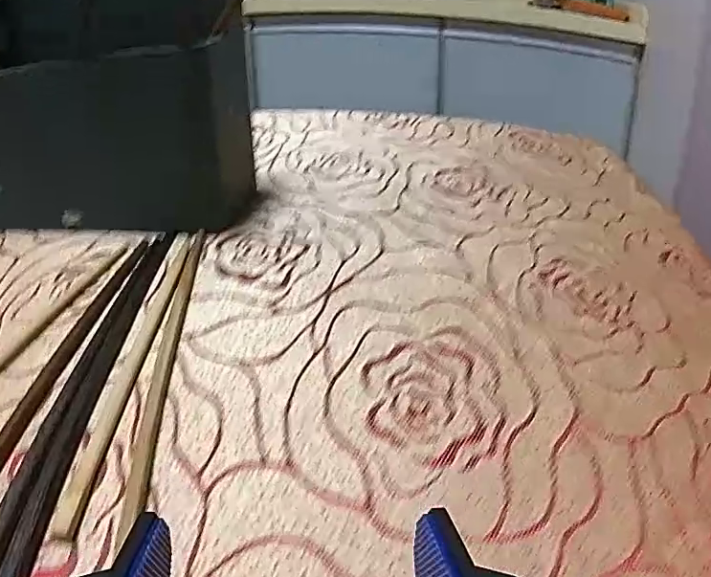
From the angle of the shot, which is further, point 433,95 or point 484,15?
point 433,95

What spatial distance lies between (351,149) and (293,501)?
1.157 feet

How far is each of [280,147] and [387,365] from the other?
299mm

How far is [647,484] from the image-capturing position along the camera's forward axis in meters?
0.18

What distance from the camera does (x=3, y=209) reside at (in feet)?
1.16

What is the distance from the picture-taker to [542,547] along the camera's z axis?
161 millimetres

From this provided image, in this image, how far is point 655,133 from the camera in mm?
919

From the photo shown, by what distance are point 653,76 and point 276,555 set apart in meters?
1.07

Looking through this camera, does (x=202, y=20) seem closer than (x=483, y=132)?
Yes

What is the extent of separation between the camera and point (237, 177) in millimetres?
352

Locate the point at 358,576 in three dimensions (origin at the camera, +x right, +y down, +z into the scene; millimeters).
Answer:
(2, 81, 152)

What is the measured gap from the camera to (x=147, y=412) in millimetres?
203

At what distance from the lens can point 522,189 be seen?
41.2 centimetres

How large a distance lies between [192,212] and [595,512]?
0.863 ft

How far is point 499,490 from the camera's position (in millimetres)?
181

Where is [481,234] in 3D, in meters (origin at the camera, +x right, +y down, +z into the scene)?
(0.075, -0.033, 0.344)

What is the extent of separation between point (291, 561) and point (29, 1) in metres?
0.37

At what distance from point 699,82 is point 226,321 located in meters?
0.83

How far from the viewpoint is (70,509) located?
16.2 centimetres

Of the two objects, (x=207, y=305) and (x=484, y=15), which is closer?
(x=207, y=305)

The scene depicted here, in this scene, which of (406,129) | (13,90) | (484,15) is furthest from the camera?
(484,15)

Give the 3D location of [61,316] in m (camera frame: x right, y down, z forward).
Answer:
(-0.144, 0.010, 0.265)

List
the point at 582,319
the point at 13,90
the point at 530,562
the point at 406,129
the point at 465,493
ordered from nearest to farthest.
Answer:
1. the point at 530,562
2. the point at 465,493
3. the point at 582,319
4. the point at 13,90
5. the point at 406,129
